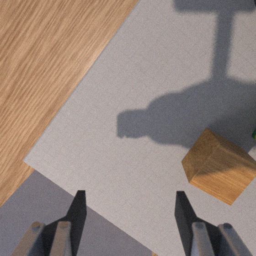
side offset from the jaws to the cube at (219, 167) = 9 cm to the right
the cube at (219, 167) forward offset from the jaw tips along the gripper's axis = 6 cm
